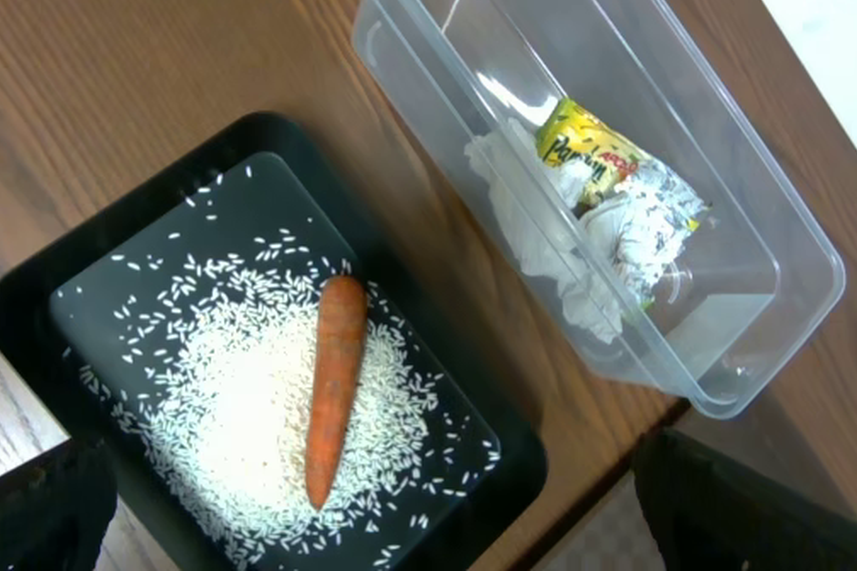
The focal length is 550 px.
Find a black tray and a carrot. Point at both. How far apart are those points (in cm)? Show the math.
Black tray: at (36, 299), depth ≈ 29.4 cm
Carrot: at (334, 384), depth ≈ 30.9 cm
Difference across the image ≈ 16.6 cm
Depth difference = 30.9 - 29.4 = 1.5 cm
Total distance = √(difference across the image² + depth difference²) = √(16.6² + 1.5²) = 16.7 cm
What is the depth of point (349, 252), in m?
0.341
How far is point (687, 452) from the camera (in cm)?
8.2
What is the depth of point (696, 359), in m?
0.328
